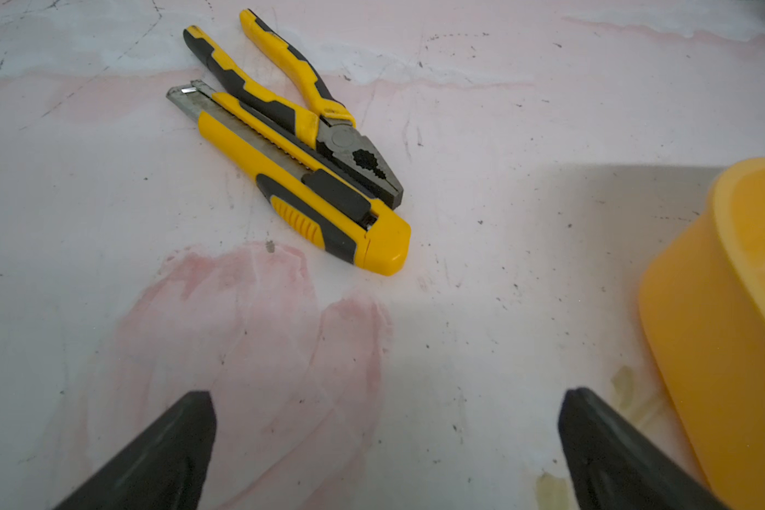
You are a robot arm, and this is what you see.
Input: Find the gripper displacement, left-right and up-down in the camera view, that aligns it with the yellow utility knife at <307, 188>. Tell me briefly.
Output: Move 3.8cm to the left and 1.5cm up.
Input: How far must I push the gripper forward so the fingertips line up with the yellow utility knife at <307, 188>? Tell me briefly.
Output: 9.6cm.
